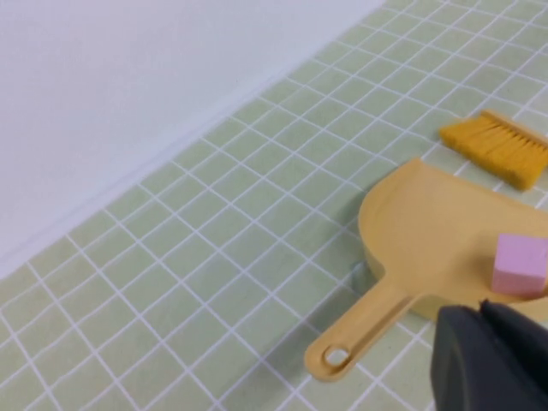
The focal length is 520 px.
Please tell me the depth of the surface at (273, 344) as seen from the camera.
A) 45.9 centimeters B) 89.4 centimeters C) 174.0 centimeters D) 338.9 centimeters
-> A) 45.9 centimeters
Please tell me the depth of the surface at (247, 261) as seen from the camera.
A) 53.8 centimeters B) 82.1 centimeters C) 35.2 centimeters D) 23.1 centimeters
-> A) 53.8 centimeters
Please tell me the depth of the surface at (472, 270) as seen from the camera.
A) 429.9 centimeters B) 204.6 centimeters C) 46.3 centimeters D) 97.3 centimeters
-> C) 46.3 centimeters
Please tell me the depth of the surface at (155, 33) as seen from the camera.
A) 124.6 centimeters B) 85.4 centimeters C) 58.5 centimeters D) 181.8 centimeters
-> C) 58.5 centimeters
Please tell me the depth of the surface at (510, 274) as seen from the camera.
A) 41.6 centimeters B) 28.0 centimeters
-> A) 41.6 centimeters
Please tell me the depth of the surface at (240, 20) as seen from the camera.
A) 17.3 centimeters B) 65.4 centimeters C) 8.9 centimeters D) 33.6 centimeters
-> B) 65.4 centimeters
